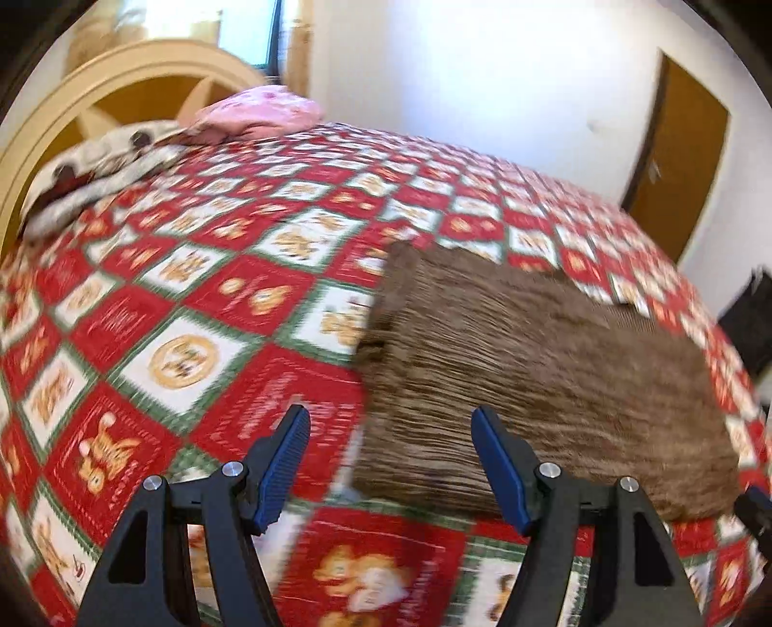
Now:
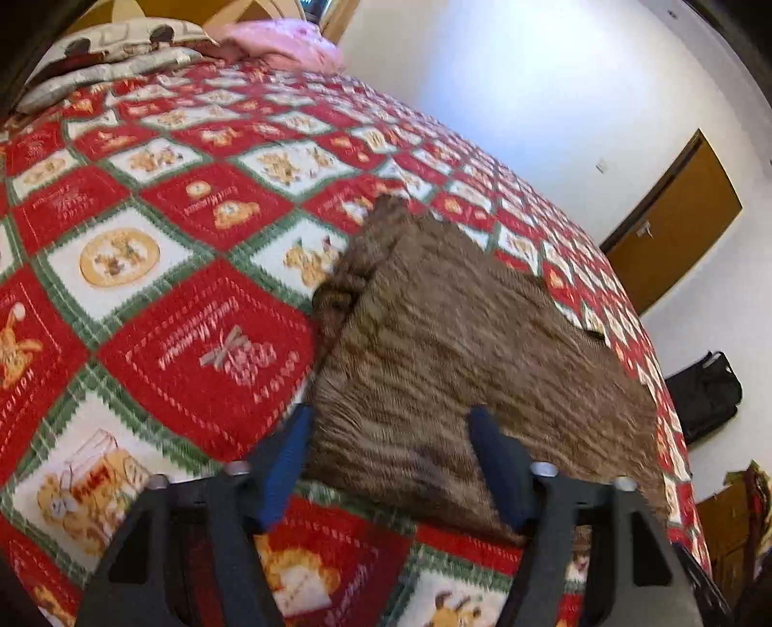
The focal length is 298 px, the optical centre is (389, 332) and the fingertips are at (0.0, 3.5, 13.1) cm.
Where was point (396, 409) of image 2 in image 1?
[435, 429]
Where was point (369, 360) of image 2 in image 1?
[406, 395]
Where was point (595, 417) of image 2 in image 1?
[637, 387]
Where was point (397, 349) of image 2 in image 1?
[427, 380]
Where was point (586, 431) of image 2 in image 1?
[628, 404]
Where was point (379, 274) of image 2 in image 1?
[397, 320]
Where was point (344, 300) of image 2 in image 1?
[376, 350]
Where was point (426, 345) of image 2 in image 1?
[451, 370]
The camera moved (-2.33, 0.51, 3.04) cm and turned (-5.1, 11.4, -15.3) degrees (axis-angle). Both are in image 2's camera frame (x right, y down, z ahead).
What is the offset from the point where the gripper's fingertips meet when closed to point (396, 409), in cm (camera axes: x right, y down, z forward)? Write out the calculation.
Same point in image 1: (435, 429)
Lens distortion: small
With the camera's turn undone = (435, 429) rotated by (5.1, -11.4, 15.3) degrees = (353, 401)
Disparity in x = 353 - 396 = -43 px
Pixels from centre = 353 - 389 = -36 px
Depth = (focal length * move right - pixels from centre * move ahead) / disparity = (298 * (-2.33) - (-36) * 3.04) / (-43) = (-694.34 - (-109.44)) / (-43) = -584.9 / (-43) = 13.6 cm
Right of the camera = (x - centre x) * depth / focal length = (396 - 389) * 13.6 / 298 = 0.3 cm
Down from the camera = (y - centre y) * depth / focal length = (409 - 332) * 13.6 / 298 = 3.5 cm
Offset = (right, down, depth) - fingertips = (0.3, 3.5, 13.6) - (0.0, 3.5, 13.1) = (0.3, 0.0, 0.5) cm
Between the fingers? yes
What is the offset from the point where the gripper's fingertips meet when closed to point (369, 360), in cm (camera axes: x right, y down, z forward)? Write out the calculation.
Same point in image 1: (406, 395)
Lens distortion: small
With the camera's turn undone = (406, 395) rotated by (5.1, -11.4, 15.3) degrees = (333, 363)
Disparity in x = 333 - 369 = -36 px
Pixels from centre = 333 - 389 = -56 px
Depth = (focal length * move right - pixels from centre * move ahead) / disparity = (298 * (-2.33) - (-56) * 3.04) / (-36) = (-694.34 - (-170.24)) / (-36) = -524.1 / (-36) = 14.6 cm
Right of the camera = (x - centre x) * depth / focal length = (369 - 389) * 14.6 / 298 = -1.0 cm
Down from the camera = (y - centre y) * depth / focal length = (360 - 332) * 14.6 / 298 = 1.4 cm
Offset = (right, down, depth) - fingertips = (-1.0, 1.4, 14.6) - (0.0, 3.5, 13.1) = (-1.0, -2.1, 1.5) cm
Between the fingers? no
